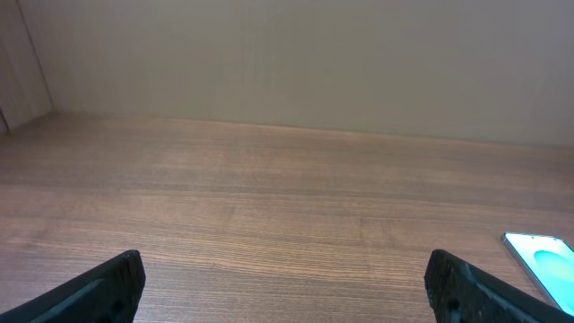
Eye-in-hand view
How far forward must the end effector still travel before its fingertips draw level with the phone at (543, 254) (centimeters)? 18.2 cm ahead.
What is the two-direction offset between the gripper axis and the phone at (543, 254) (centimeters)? The gripper should go 29.6 cm right and 17.0 cm down.
